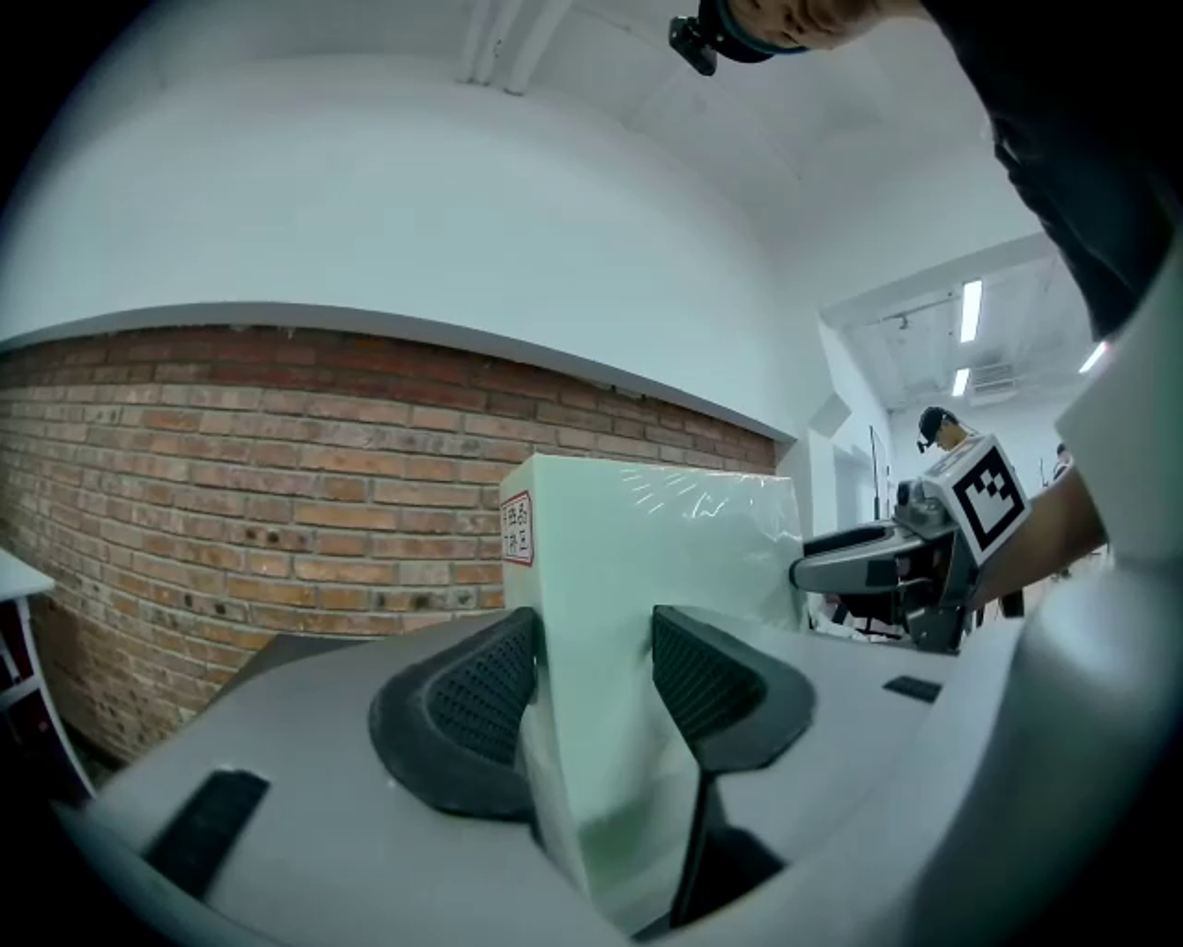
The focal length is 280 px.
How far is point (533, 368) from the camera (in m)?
0.72
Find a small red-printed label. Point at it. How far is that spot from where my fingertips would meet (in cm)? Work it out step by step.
Where the fingertips would meet: at (611, 599), depth ≈ 11.0 cm
Small red-printed label: at (514, 511), depth ≈ 11.9 cm
Forward = object depth − fingertip depth = 11.9 − 11.0 = 0.9 cm
Right of the fingertips ≈ -4.2 cm
Down from the fingertips ≈ -3.6 cm
Straight-line distance = √(forward² + right² + down²) = √(0.9² + (-4.2)² + (-3.6)²) = 5.6 cm
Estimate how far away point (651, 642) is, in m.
0.11
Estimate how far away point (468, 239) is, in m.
0.51
